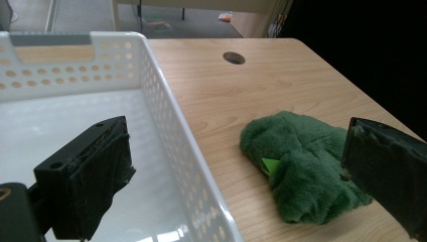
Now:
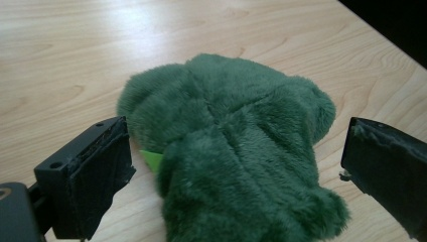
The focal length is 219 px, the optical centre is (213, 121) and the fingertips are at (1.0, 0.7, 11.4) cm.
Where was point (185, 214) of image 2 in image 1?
[297, 187]
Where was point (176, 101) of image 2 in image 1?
[282, 134]
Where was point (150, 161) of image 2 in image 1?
[268, 164]
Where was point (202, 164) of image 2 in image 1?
[304, 164]
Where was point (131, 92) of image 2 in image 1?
[253, 128]
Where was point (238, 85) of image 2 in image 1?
[311, 129]
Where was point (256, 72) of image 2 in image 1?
[318, 123]
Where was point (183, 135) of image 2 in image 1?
[290, 151]
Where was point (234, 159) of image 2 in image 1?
[320, 162]
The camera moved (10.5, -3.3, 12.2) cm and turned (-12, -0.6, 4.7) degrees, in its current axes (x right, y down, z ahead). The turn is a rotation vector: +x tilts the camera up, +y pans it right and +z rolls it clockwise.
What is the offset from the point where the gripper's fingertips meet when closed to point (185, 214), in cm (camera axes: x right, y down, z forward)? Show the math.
Match in image 1: (297, 187)
Lens distortion: small
With the camera's turn undone = (297, 187) rotated by (12, 0.6, -4.7) degrees = (300, 133)
Shift in x = 300 - 185 = 115 px
Pixels from centre = 300 - 213 = 87 px
Depth = (focal length * move right - pixels from centre * move ahead) / shift = (219 * 10.5 - 87 * 12.2) / 115 = (2299.5 - 1061.4) / 115 = 1238.1 / 115 = 10.8 cm
Right of the camera = (x - centre x) * depth / focal length = (185 - 213) * 10.8 / 219 = -1.4 cm
Down from the camera = (y - centre y) * depth / focal length = (214 - 121) * 10.8 / 219 = 4.6 cm
From the fingertips = (right, down, depth) - fingertips = (-1.4, 4.6, 10.8) - (1.0, 0.7, 11.4) = (-2.4, 3.9, -0.6) cm
Would the fingertips close on that exact spot? no
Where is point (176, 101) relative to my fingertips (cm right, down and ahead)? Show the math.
Match in image 1: (282, 134)
Lens distortion: small
With the camera's turn undone = (282, 134) rotated by (12, 0.6, -4.7) degrees = (284, 82)
Shift in x = 284 - 176 = 108 px
Pixels from centre = 284 - 213 = 71 px
Depth = (focal length * move right - pixels from centre * move ahead) / shift = (219 * 10.5 - 71 * 12.2) / 108 = (2299.5 - 866.2) / 108 = 1433.3 / 108 = 13.3 cm
Right of the camera = (x - centre x) * depth / focal length = (176 - 213) * 13.3 / 219 = -2.2 cm
Down from the camera = (y - centre y) * depth / focal length = (101 - 121) * 13.3 / 219 = -1.2 cm
From the fingertips = (right, down, depth) - fingertips = (-2.2, -1.2, 13.3) - (1.0, 0.7, 11.4) = (-3.2, -1.9, 1.9) cm
Would the fingertips close on that exact spot? no
